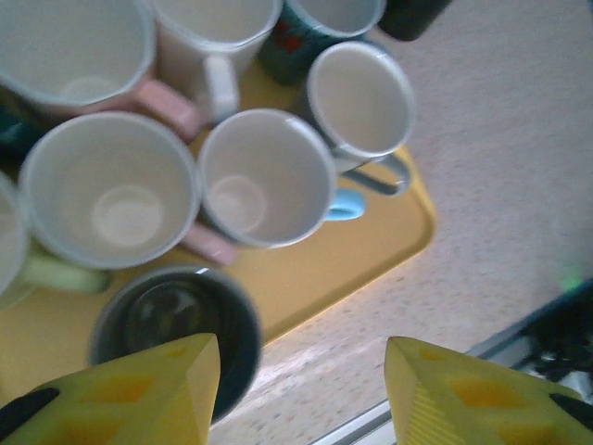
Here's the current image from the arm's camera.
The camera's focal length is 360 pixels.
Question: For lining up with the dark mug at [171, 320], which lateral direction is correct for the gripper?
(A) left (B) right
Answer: A

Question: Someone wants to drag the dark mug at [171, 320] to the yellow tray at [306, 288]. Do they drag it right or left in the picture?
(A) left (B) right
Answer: B

